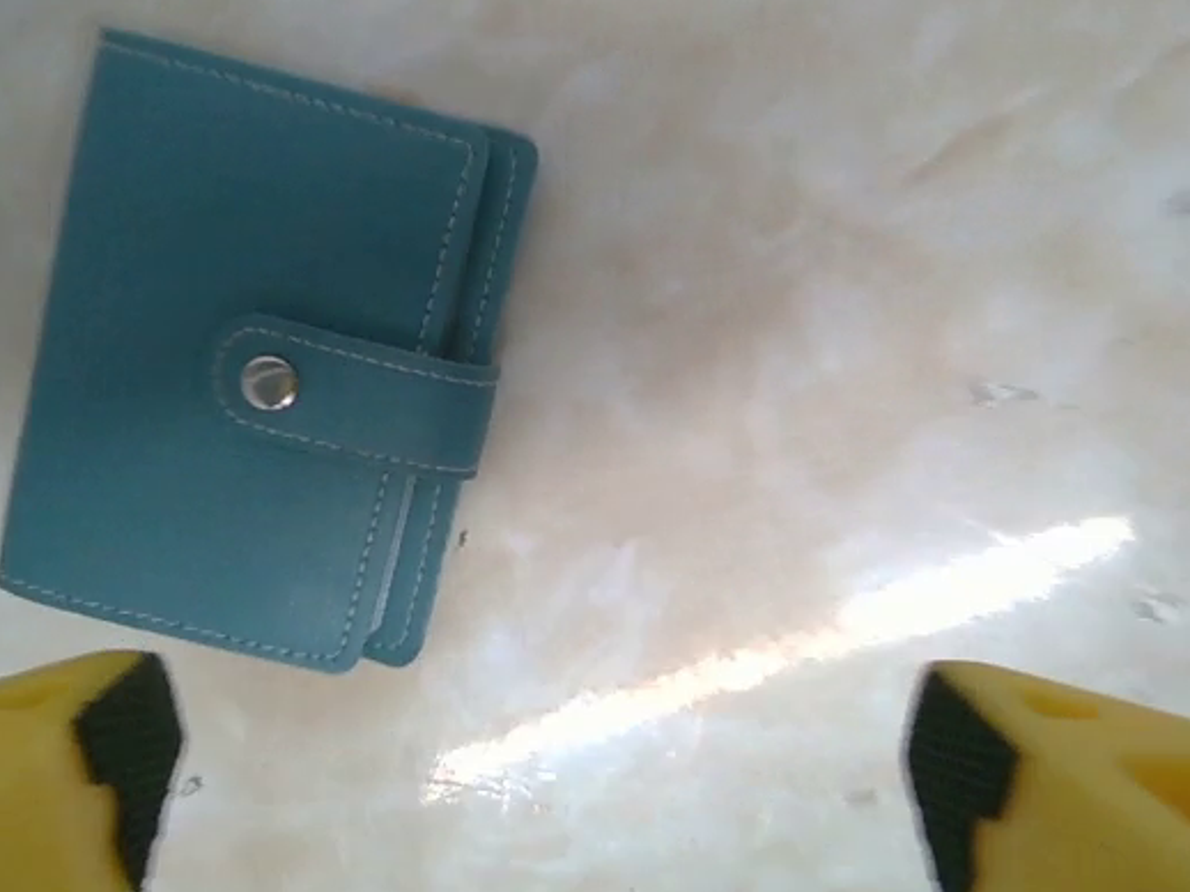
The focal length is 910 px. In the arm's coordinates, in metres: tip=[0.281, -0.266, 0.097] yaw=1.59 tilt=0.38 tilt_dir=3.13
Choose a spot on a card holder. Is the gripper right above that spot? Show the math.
Card holder: pixel (263, 380)
Spot straight below the gripper: (532, 514)
Error right in the picture ~ -0.047 m
Error up in the picture ~ 0.028 m
Picture right, in the arm's axes = (cos(yaw), sin(yaw)) = (cos(1.59), sin(1.59)) = (-0.019, 1.000)
Picture up, in the arm's axes = (-sin(yaw), cos(yaw)) = (-1.000, -0.019)
Move = error right * picture right + error up * picture up = -0.047 * (-0.019, 1.000) + 0.028 * (-1.000, -0.019) = (-0.027, -0.048) m
Goal = tip + move = (0.281, -0.266) + (-0.027, -0.048) = (0.254, -0.314) m
Length of the move = sqrt((-0.027)**2 + (-0.048)**2) = 0.055 m
Lined up (within 0.02 m)? 0.055 >= 0.02, so no
